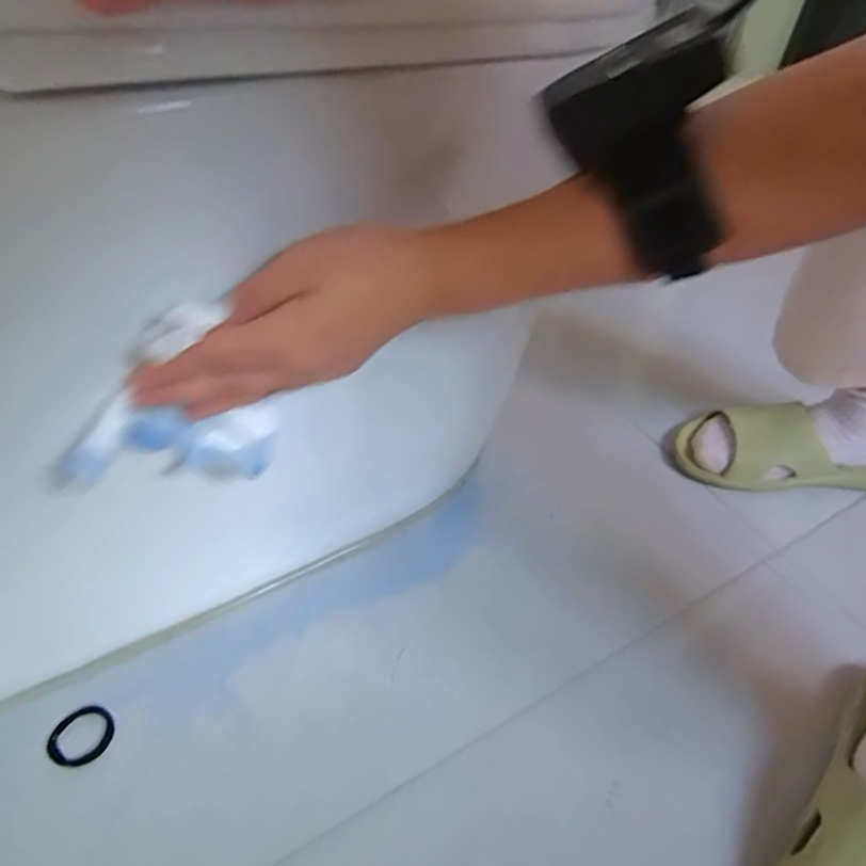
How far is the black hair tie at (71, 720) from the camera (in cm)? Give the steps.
Edge pixels: (48, 736), (114, 736)
True size: about 4.5 cm
Apparent size = 114 - 48 = 66 px
Focal length: about 610 px
Depth = focal length * true size / apparent size = 610 * 4.5 / 66 = 41.6 cm
